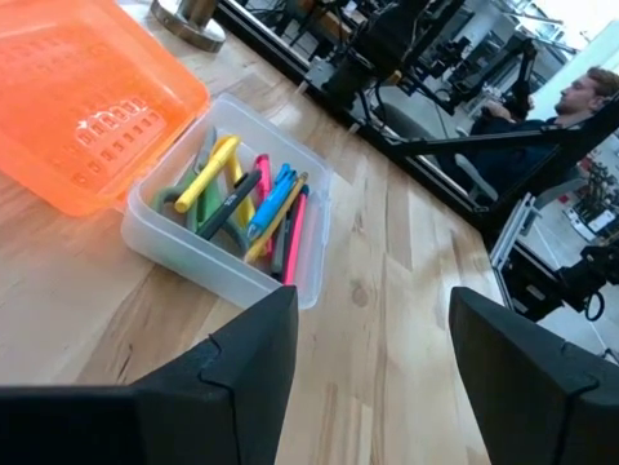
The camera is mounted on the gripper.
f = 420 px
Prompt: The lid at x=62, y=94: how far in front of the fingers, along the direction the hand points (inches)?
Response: The lid at x=62, y=94 is 8.3 in ahead.

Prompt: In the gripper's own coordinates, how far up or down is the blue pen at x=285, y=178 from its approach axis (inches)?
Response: It's 1.0 in down in the gripper's frame.

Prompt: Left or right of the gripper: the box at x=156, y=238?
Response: It's left for the box at x=156, y=238.

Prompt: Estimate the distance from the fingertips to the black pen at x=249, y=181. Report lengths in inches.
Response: The gap is 10.3 in.

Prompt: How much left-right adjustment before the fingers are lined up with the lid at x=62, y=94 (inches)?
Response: Probably 8.2 in to the left.

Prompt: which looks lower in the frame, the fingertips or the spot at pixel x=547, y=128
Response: In the frame, the fingertips appear lower than the spot at pixel x=547, y=128.

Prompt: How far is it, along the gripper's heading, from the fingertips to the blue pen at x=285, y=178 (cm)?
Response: Estimated 28.4 cm.

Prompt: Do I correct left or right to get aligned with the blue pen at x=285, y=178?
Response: It's left for the blue pen at x=285, y=178.

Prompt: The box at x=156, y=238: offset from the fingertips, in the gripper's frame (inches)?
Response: Move the gripper 4.6 in to the left, 1.1 in down and 5.0 in forward.

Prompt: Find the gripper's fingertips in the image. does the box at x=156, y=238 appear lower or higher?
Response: In the image, the box at x=156, y=238 appears higher than the gripper's fingertips.

